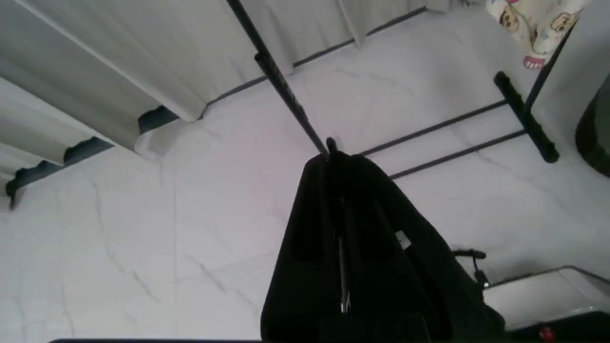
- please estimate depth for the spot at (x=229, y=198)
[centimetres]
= 144
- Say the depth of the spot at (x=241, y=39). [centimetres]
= 138
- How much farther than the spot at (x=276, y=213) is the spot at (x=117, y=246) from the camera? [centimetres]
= 24
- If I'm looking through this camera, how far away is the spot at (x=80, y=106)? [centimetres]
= 140
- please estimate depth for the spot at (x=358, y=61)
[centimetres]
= 148
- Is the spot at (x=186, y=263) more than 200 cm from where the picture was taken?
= No
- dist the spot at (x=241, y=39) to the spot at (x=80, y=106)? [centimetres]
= 79
